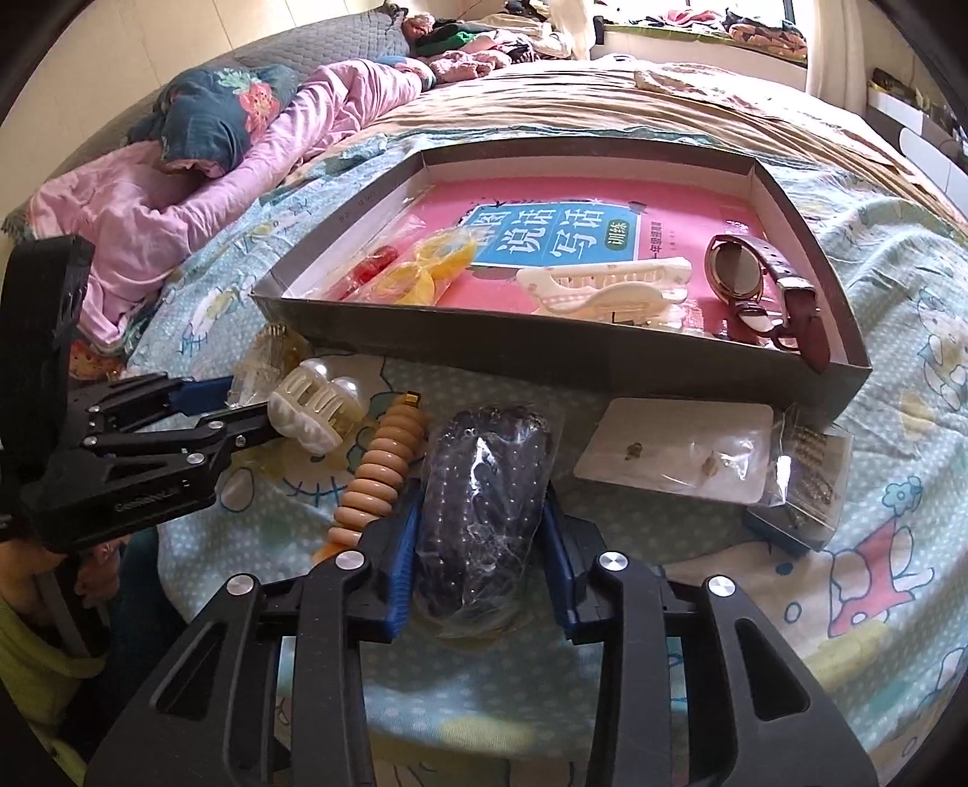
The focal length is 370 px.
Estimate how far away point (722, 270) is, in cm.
14.5
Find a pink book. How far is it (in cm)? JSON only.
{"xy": [545, 224], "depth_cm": 21.5}
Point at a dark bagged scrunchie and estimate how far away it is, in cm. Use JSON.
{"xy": [478, 509], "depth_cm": 9.8}
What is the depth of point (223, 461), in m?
0.118
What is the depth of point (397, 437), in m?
0.134
